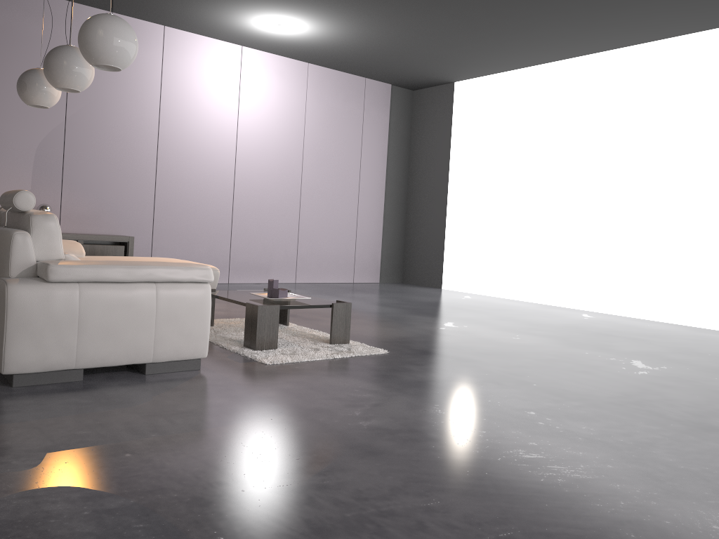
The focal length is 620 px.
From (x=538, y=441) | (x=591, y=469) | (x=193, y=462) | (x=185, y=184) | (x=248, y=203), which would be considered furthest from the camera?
(x=248, y=203)

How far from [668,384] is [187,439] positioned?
2.68m

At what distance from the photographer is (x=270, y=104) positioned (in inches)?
319

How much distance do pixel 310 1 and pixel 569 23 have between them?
2.63 metres

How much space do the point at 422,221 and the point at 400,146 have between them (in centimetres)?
121

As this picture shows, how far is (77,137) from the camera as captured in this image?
6675 millimetres

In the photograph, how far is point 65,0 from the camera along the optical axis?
6.54m

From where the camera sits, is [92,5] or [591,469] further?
[92,5]

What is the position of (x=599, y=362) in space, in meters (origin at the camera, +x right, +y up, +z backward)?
(1.56, -0.80, -4.03)

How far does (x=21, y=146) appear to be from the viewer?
6350mm

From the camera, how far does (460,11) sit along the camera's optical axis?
618 centimetres

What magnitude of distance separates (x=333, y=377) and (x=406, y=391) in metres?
0.42

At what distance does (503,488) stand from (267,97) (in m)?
6.90

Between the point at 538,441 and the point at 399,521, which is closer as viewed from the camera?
the point at 399,521

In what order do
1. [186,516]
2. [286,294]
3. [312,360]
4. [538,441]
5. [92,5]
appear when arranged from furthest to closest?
[92,5] > [286,294] > [312,360] > [538,441] > [186,516]

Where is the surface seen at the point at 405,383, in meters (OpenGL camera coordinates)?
(0.23, -0.73, -3.14)

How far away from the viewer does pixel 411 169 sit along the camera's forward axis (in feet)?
31.6

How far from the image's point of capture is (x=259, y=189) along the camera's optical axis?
26.5 feet

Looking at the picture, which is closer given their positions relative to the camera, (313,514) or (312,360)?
(313,514)

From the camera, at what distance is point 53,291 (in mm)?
2702

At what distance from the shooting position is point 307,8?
6362 millimetres

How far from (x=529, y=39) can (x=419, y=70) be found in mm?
1897

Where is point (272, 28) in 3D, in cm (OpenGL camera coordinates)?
(-99, 239, -706)
